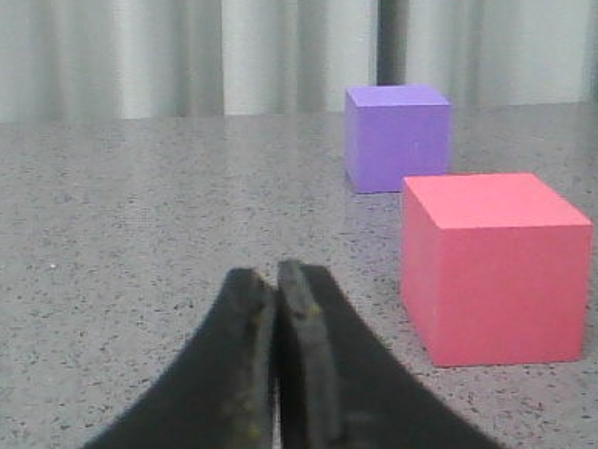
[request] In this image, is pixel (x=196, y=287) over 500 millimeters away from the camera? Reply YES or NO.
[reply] NO
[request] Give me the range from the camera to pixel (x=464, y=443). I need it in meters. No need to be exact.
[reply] 0.07 meters
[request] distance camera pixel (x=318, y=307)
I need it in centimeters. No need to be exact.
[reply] 10 centimeters
